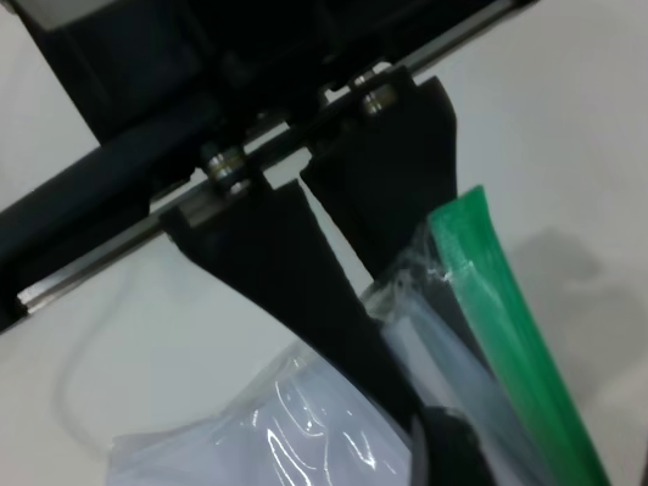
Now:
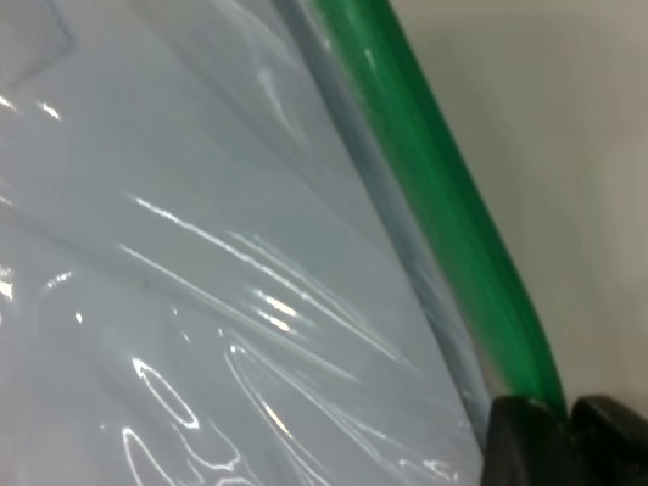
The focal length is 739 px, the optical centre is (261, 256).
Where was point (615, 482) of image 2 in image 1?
on the gripper
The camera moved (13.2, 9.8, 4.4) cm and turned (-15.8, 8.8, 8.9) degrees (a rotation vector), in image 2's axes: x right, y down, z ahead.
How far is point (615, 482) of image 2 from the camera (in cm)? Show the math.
In image 1: it moves with the camera, so can't triangulate
Depth by eye: about 10.2 cm
